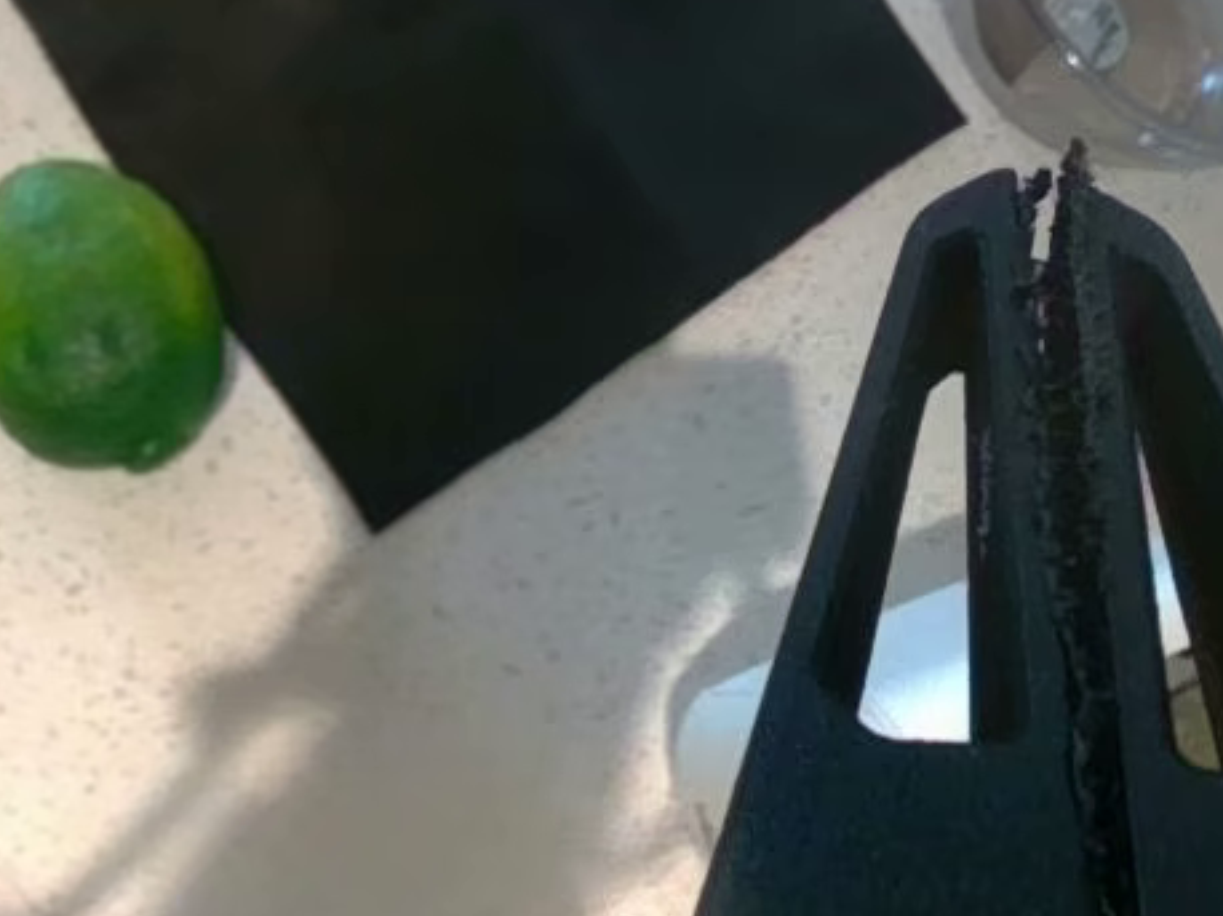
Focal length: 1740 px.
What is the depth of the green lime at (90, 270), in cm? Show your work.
True size: about 7.6 cm
Edges: (90, 161), (90, 468)
Apparent size = 468 - 161 = 307 px
Distance = focal length * true size / apparent size = 1740 * 7.6 / 307 = 43.1 cm
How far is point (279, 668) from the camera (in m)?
0.45
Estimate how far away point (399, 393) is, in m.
0.48
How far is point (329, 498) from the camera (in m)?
0.47
